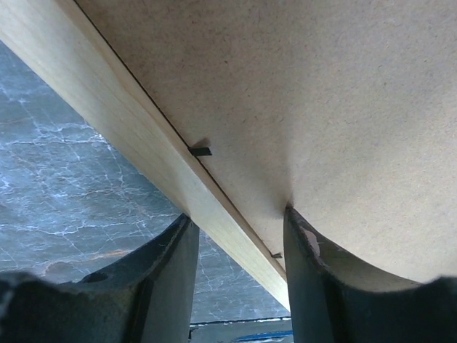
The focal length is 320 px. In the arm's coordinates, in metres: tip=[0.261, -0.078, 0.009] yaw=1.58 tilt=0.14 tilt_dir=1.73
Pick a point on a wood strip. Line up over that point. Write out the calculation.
Wood strip: at (43, 28)
Spot straight below the gripper: (240, 214)
Gap right in the image ≈ -0.046 m
Gap up in the image ≈ 0.092 m
Image right, in the arm's axes = (cos(yaw), sin(yaw)) = (cos(1.58), sin(1.58)) = (-0.009, 1.000)
Image up, in the arm's axes = (-sin(yaw), cos(yaw)) = (-1.000, -0.009)
Move = gap right × image right + gap up × image up = -0.046 × (-0.009, 1.000) + 0.092 × (-1.000, -0.009) = (-0.092, -0.047) m
Target = tip + move = (0.261, -0.078) + (-0.092, -0.047) = (0.169, -0.125) m
Distance to move = √((-0.092)² + (-0.047)²) = 0.103 m
Lined up before the move (within 0.02 m)? 0.103 ≥ 0.02, so no
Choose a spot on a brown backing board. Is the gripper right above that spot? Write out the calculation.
Brown backing board: at (365, 105)
Spot straight below the gripper: (240, 214)
Gap right in the image ≈ 0.045 m
Gap up in the image ≈ 0.060 m
Image right, in the arm's axes = (cos(yaw), sin(yaw)) = (cos(1.58), sin(1.58)) = (-0.009, 1.000)
Image up, in the arm's axes = (-sin(yaw), cos(yaw)) = (-1.000, -0.009)
Move = gap right × image right + gap up × image up = 0.045 × (-0.009, 1.000) + 0.060 × (-1.000, -0.009) = (-0.060, 0.044) m
Target = tip + move = (0.261, -0.078) + (-0.060, 0.044) = (0.201, -0.034) m
Distance to move = √((-0.060)² + 0.044²) = 0.074 m
Lined up (within 0.02 m)? 0.074 ≥ 0.02, so no
